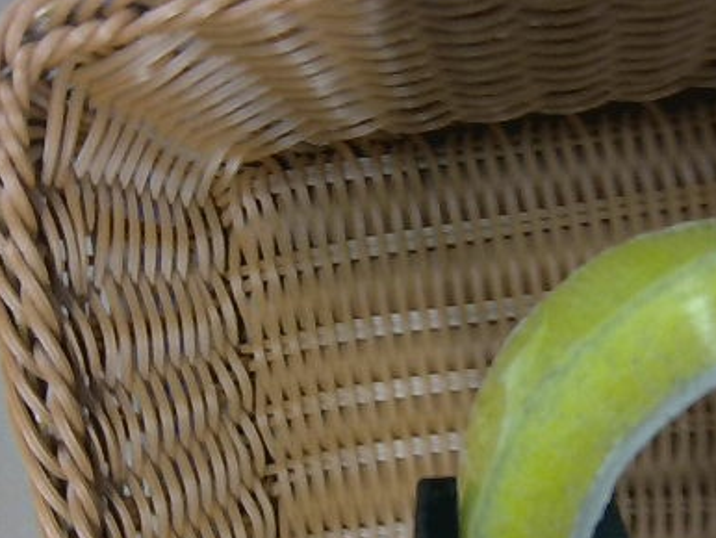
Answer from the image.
<question>Where along the depth axis is point (132, 262), counting from the camera?
a) 13.6 in
b) 6.1 in
c) 9.1 in
d) 20.3 in</question>
<answer>c) 9.1 in</answer>
<question>From where the camera stands, is point (63, 368) or the tape at (679, 381) closer?
a) the tape at (679, 381)
b) point (63, 368)</question>
<answer>a) the tape at (679, 381)</answer>
<question>Distance to the basket floor at (329, 344) exceeds distance to point (358, 78) by how much?
a) 0.3 in
b) 0.6 in
c) 0.9 in
d) 1.6 in</question>
<answer>d) 1.6 in</answer>
<question>Estimate the distance between the camera and point (166, 470).
a) 16.0 in
b) 9.2 in</question>
<answer>b) 9.2 in</answer>
<question>For this image, determine the depth of point (447, 379).
a) 20.1 in
b) 10.0 in
c) 14.2 in
d) 7.1 in</question>
<answer>b) 10.0 in</answer>
<question>Where along the depth axis is point (199, 501), counting from the camera?
a) 6.6 in
b) 4.6 in
c) 9.5 in
d) 3.1 in</question>
<answer>c) 9.5 in</answer>
<question>camera to point (123, 195) distance pls
a) 8.9 in
b) 5.6 in
c) 14.1 in
d) 3.6 in</question>
<answer>a) 8.9 in</answer>
